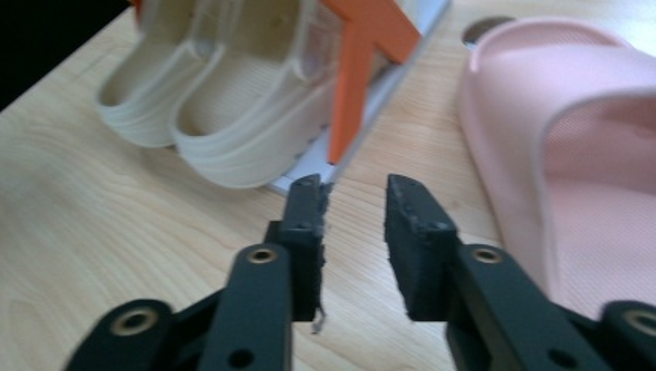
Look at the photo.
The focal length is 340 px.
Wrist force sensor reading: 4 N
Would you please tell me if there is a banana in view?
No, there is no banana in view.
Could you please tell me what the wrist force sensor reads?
4 N.
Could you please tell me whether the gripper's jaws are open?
Yes, they are open.
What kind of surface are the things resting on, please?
A light wood-grain surface.
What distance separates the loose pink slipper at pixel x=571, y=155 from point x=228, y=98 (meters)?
0.232
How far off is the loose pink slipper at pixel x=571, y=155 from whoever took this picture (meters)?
0.194
